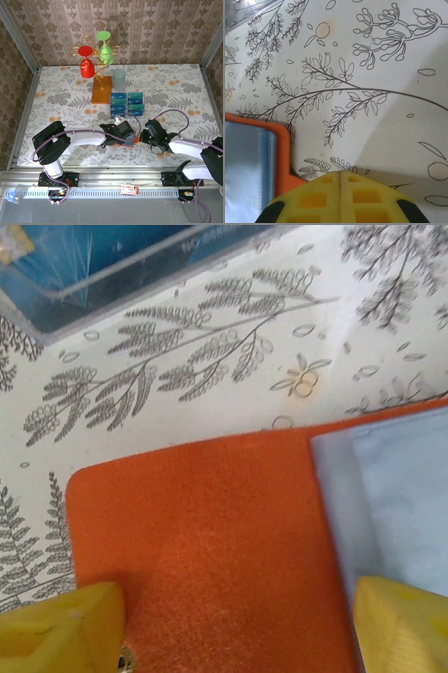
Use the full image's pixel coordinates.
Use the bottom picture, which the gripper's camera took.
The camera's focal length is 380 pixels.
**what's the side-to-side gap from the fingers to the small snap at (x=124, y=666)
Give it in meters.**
0.030 meters to the left

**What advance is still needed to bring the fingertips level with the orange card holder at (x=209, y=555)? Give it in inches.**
0.4 inches

